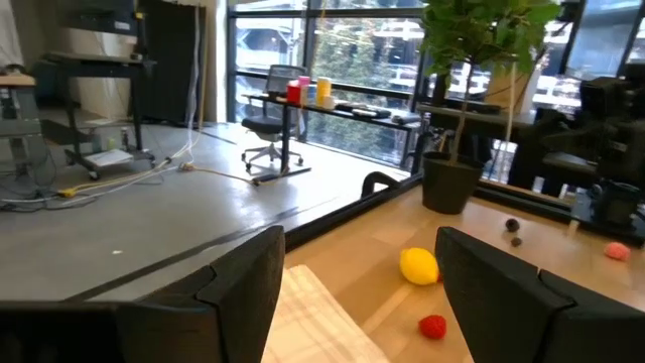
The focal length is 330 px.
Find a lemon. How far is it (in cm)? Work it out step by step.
Position in the image: (417, 263)
Opposite edges: (419, 248), (419, 284)
Size in the image = 284 - 248 = 36 px
Real size ≈ 4.4 cm
Distance from the camera = focal length × real size / size in the image = 330 × 4.4 / 36 = 40.3 cm
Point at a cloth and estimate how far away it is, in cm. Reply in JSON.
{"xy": [316, 336], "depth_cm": 29.5}
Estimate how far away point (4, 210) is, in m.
2.103
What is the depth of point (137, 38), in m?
2.732
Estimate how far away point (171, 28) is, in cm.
389.9
